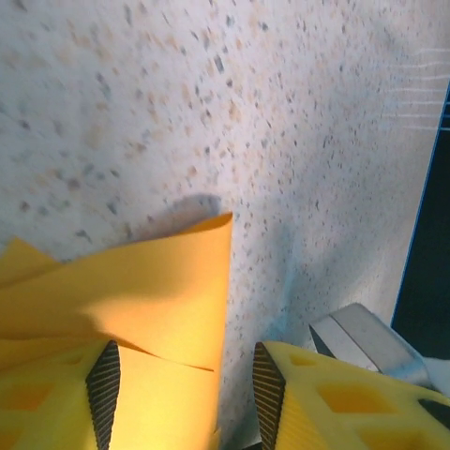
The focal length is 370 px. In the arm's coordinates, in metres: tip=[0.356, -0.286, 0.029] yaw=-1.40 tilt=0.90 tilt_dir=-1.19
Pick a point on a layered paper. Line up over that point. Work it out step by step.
Layered paper: pixel (153, 281)
Where the gripper would land: (140, 334)
Offset right in the picture ≈ 0.005 m
Offset up in the picture ≈ 0.014 m
Picture right, in the arm's axes = (cos(yaw), sin(yaw)) = (cos(-1.40), sin(-1.40)) = (0.170, -0.985)
Picture up, in the arm's axes = (-sin(yaw), cos(yaw)) = (0.985, 0.170)
Move = offset right · picture right + offset up · picture up = 0.005 · (0.170, -0.985) + 0.014 · (0.985, 0.170) = (0.015, -0.003) m
New position = tip + move = (0.356, -0.286) + (0.015, -0.003) = (0.371, -0.289) m
Distance to move = √(0.015² + (-0.003)²) = 0.015 m
Lined up before moving (within 0.02 m)? 0.015 < 0.02, so yes
